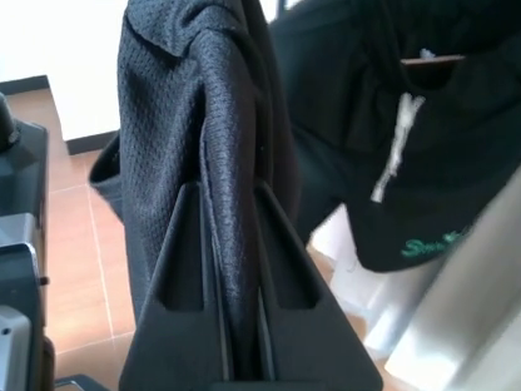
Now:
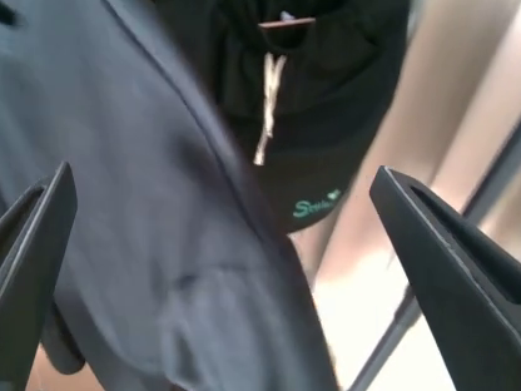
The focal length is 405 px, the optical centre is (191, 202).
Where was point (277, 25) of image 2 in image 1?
[418, 63]
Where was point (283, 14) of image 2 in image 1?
[423, 52]
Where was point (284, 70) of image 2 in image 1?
[420, 111]
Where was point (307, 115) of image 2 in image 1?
[436, 155]
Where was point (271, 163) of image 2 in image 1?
[388, 200]
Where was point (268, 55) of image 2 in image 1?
[405, 95]
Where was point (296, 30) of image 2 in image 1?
[439, 71]
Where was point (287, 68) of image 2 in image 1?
[423, 108]
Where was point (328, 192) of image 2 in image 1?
[445, 233]
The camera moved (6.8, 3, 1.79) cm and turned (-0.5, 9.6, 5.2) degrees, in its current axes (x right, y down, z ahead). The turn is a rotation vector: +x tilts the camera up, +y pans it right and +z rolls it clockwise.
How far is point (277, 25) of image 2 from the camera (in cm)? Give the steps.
Same point in image 1: (418, 63)
Lens distortion: small
Without the rotation = (418, 63) rotated by (0.5, -9.6, -5.2) degrees = (324, 53)
Disparity in x = 324 - 277 = 47 px
Pixels from centre = 324 - 191 = 133 px
Depth = (focal length × move right - pixels from centre × move ahead) / disparity = (405 × 6.8 - 133 × 1.79) / 47 = (2754 - 238.07) / 47 = 2515.93 / 47 = 53.5 cm
